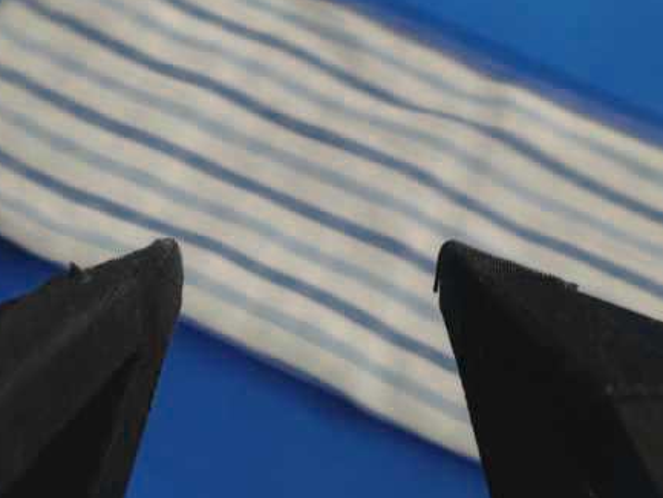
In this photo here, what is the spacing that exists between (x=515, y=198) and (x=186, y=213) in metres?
0.111

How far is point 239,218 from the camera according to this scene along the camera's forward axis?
0.307 metres

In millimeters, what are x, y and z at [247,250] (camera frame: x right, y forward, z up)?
(-26, 304, 0)

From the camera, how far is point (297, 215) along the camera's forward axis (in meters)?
0.312

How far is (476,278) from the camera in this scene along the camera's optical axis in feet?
0.443

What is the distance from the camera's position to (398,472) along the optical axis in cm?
28.8

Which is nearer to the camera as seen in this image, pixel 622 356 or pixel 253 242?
pixel 622 356

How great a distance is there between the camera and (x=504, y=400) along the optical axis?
0.412 ft

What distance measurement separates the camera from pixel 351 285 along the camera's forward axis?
30.6cm

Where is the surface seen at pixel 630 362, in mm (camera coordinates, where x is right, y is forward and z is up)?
(28, 94, -11)

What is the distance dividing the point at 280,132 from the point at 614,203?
117 mm

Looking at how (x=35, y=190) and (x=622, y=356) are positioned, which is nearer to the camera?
(x=622, y=356)

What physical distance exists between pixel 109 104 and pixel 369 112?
8.7 cm

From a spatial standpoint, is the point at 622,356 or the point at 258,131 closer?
the point at 622,356

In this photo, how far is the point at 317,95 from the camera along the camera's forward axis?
0.330 meters

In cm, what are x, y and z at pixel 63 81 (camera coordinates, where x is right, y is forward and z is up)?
(-8.7, 31.3, 5.4)

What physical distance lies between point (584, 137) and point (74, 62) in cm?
17.7

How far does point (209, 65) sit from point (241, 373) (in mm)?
106

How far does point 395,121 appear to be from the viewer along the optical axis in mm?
332

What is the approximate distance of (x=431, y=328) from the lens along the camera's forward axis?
0.306m

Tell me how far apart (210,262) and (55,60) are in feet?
0.282
